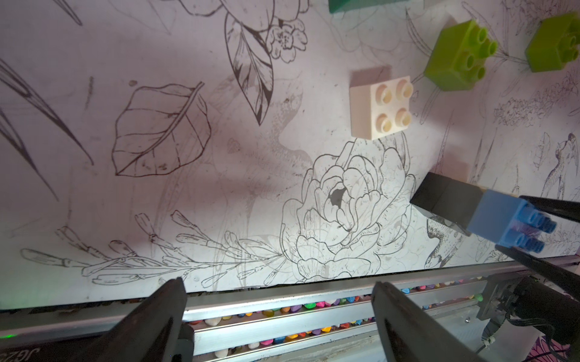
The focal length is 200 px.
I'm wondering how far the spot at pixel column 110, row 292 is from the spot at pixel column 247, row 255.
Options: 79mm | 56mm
79mm
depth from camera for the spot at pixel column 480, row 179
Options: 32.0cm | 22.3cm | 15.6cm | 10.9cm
22.3cm
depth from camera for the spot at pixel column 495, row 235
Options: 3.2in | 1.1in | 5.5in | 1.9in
5.5in
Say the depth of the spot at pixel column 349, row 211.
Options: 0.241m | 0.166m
0.166m
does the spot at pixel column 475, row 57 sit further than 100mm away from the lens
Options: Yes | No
Yes
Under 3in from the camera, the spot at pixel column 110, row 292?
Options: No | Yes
No
